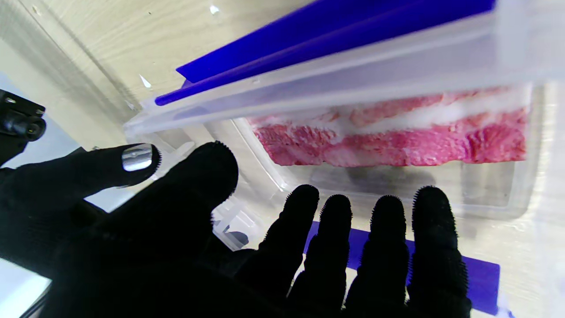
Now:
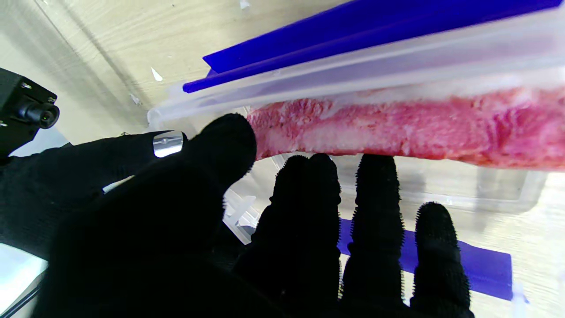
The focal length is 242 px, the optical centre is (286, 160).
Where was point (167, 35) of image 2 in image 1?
[149, 43]
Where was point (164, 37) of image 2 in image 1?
[147, 45]
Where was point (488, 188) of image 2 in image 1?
[474, 194]
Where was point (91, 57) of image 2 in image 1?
[86, 66]
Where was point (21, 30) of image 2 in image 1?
[24, 41]
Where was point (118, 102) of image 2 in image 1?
[115, 108]
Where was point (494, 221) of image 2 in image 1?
[485, 228]
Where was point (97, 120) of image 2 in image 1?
[100, 125]
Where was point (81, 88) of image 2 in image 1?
[82, 95]
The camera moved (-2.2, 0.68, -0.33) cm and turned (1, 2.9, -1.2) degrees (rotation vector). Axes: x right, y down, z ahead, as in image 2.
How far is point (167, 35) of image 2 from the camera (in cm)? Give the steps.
Match in image 1: (149, 43)
Lens distortion: small
Without the rotation = (149, 43) rotated by (-1, -2.9, 1.2) degrees = (136, 42)
Disparity in x = 136 - 167 = -31 px
Pixels from centre = 136 - 286 = -150 px
Depth = (focal length · move right - pixels from centre · move ahead) / disparity = (242 · (-2.2) - (-150) · (-0.33)) / (-31) = (-532.4 - 49.5) / (-31) = -581.9 / (-31) = 18.8 cm
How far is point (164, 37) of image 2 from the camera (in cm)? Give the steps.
Match in image 1: (147, 45)
Lens distortion: small
Without the rotation = (147, 45) rotated by (-1, -2.9, 1.2) degrees = (134, 44)
Disparity in x = 134 - 164 = -30 px
Pixels from centre = 134 - 286 = -152 px
Depth = (focal length · move right - pixels from centre · move ahead) / disparity = (242 · (-2.2) - (-152) · (-0.33)) / (-30) = (-532.4 - 50.16) / (-30) = -582.56 / (-30) = 19.4 cm
